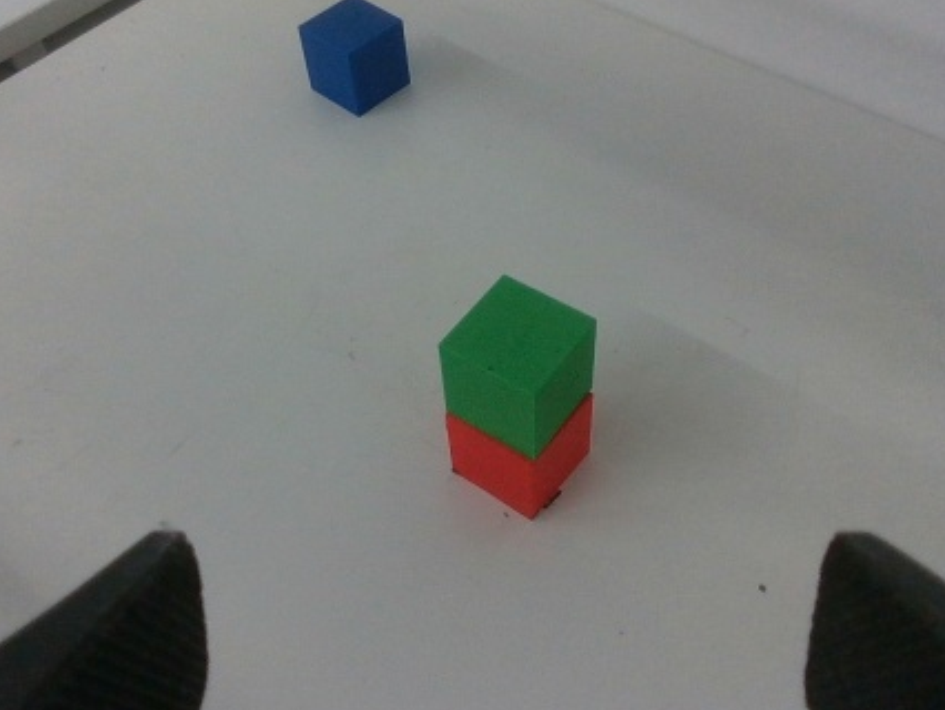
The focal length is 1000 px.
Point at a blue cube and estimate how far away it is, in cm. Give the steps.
Location: (351, 34)
Opposite edges: (311, 81), (403, 27)
Apparent size = sqrt((403 - 311)**2 + (81 - 27)**2) = 107 px
Actual size ~ 7.3 cm
Distance from the camera = focal length * actual size / apparent size = 1000 * 7.3 / 107 = 68.2 cm
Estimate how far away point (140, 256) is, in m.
0.613
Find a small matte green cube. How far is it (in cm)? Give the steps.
Location: (520, 347)
Opposite edges: (479, 427), (555, 299)
Apparent size = sqrt((555 - 479)**2 + (427 - 299)**2) = 149 px
Actual size ~ 6.7 cm
Distance from the camera = focal length * actual size / apparent size = 1000 * 6.7 / 149 = 45.0 cm
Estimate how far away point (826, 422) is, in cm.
51.5
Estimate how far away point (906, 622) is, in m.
0.095
